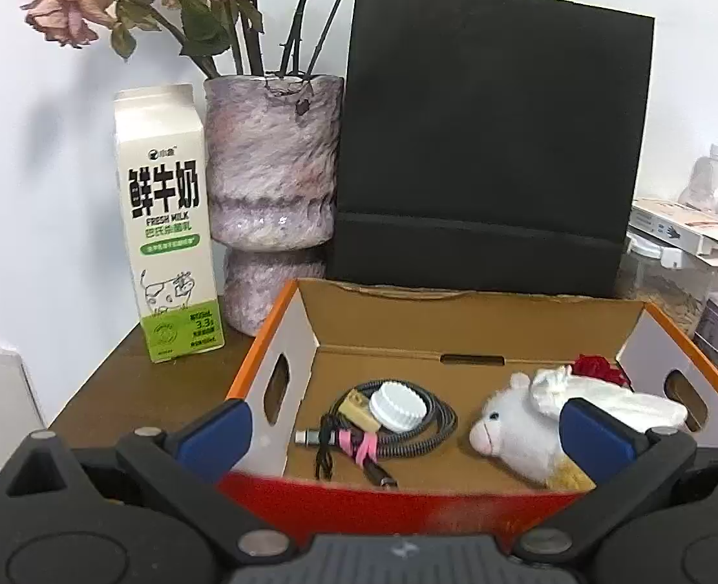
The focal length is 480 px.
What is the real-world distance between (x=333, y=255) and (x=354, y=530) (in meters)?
0.245

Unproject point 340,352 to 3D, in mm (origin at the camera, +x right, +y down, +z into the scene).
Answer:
(-17, 53, 426)

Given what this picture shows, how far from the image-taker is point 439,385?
0.388m

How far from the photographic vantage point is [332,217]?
1.351 ft

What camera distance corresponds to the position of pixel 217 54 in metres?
0.342

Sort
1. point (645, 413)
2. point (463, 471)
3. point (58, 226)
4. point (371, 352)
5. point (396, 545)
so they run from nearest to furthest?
point (396, 545)
point (645, 413)
point (463, 471)
point (371, 352)
point (58, 226)

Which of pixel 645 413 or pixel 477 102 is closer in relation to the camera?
pixel 645 413

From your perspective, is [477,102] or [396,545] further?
[477,102]

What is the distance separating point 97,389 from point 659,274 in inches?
19.98

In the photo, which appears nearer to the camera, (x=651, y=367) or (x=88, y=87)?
(x=651, y=367)

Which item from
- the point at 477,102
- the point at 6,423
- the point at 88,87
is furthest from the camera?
the point at 6,423

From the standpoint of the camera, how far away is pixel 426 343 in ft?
1.379

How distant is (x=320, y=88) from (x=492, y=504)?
0.318 meters

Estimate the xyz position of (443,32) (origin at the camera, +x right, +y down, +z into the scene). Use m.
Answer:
(0.061, -0.201, 0.332)

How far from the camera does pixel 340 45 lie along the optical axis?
1.439 feet

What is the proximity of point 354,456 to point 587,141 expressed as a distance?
29.6 cm

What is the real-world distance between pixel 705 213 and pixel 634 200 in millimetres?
80

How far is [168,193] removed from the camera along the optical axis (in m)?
0.355

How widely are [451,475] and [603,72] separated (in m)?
0.321

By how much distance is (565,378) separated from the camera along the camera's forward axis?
0.281m

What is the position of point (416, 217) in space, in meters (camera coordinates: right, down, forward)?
(0.047, -0.061, 0.392)

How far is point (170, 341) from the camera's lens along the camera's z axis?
401 millimetres

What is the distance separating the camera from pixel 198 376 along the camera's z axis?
390 mm
